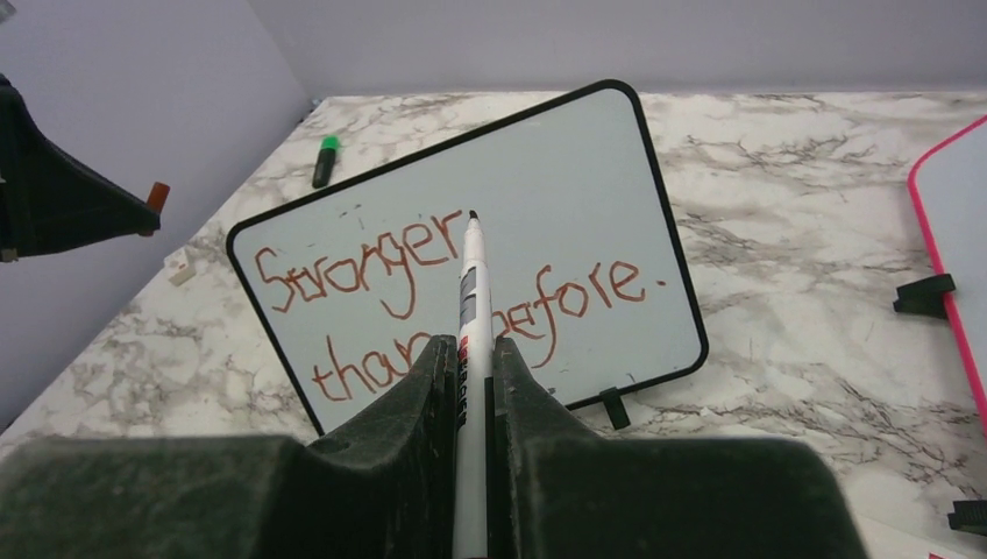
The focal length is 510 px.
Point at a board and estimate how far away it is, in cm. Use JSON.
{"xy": [343, 259], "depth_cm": 35.3}
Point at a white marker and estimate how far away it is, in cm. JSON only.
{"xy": [474, 280], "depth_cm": 16.6}
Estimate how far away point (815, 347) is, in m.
0.372
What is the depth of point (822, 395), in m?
0.350
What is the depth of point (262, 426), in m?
0.481
